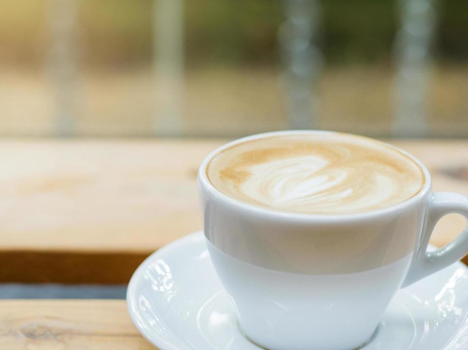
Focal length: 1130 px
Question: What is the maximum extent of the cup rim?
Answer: 3.6 in.

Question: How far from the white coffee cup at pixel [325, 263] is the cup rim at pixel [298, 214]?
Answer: 0.9 in.

